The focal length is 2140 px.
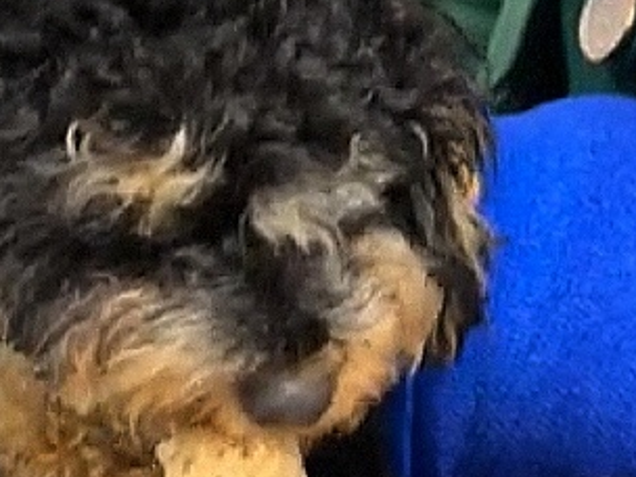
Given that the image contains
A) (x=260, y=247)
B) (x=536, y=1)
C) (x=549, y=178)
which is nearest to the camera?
(x=260, y=247)

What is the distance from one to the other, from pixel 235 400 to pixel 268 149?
0.30 feet

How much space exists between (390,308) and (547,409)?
0.50 feet

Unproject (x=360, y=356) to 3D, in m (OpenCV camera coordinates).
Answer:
(0.02, 0.04, 0.78)

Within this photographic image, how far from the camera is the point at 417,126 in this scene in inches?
32.8

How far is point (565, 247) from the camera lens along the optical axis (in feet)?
2.99

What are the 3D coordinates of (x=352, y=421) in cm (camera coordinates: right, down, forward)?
(1, 7, 83)

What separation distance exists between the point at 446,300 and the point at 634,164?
0.42 feet

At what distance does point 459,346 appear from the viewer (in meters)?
0.88

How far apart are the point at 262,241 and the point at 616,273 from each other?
0.65 feet

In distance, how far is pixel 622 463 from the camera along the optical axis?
0.92 meters

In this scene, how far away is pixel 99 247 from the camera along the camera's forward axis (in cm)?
77

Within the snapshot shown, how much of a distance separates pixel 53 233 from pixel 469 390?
0.23 meters

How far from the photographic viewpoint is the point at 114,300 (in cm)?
76

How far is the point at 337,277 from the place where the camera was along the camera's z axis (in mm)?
772

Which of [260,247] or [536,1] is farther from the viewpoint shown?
[536,1]

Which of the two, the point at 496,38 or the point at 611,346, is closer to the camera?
the point at 611,346

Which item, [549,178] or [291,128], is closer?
[291,128]

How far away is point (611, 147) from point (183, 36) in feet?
0.75

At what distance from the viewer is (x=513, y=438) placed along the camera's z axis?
0.93m

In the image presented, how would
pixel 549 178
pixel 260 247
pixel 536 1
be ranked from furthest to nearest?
pixel 536 1 > pixel 549 178 > pixel 260 247

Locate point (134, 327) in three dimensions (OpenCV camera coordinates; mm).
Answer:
(-64, 31, 754)

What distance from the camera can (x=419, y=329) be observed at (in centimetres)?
81
